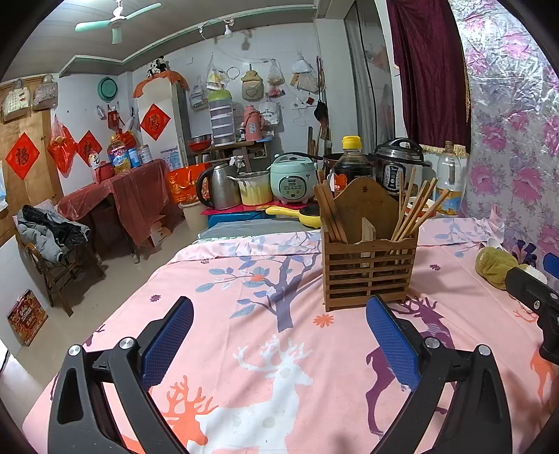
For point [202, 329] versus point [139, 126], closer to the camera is point [202, 329].
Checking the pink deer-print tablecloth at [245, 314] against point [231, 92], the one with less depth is the pink deer-print tablecloth at [245, 314].
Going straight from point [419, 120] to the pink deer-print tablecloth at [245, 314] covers 1.14 m.
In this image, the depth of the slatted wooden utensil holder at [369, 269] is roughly 0.29 m.
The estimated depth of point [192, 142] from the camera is 1.84 m.
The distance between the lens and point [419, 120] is 0.80 m.
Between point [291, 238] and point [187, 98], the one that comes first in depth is point [291, 238].
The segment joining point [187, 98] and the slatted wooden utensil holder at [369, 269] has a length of 2.71 m.
